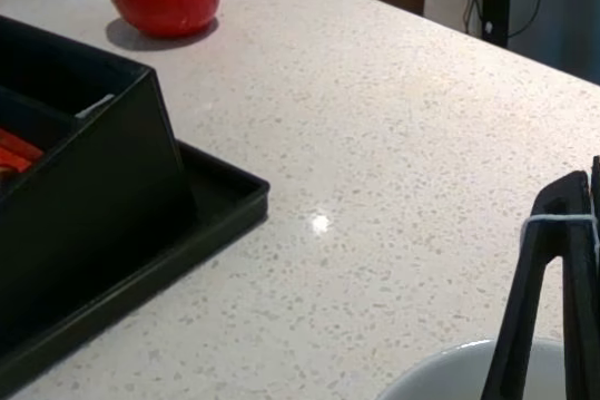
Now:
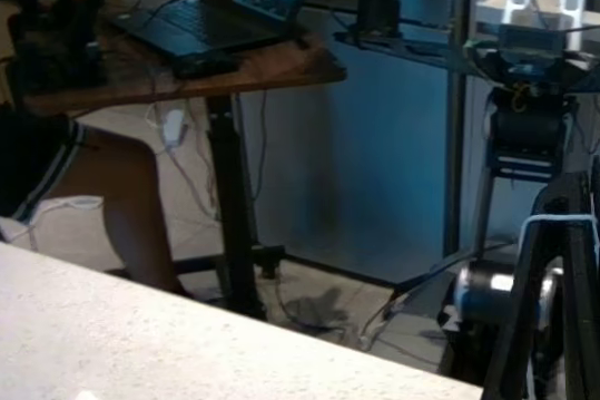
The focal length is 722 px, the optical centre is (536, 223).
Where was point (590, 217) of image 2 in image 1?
on the gripper
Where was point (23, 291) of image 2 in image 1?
[358, 28]
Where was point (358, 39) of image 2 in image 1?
out of view
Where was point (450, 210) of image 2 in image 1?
out of view
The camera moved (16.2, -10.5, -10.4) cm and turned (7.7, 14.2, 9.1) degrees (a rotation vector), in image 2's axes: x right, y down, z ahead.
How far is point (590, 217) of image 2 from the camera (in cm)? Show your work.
Same point in image 1: it moves with the camera, so can't triangulate
Estimated depth ≈ 10.6 cm
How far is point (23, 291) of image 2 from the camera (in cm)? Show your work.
Same point in image 1: (358, 28)
Lens distortion: too large to triangulate
Estimated depth ≈ 63.4 cm
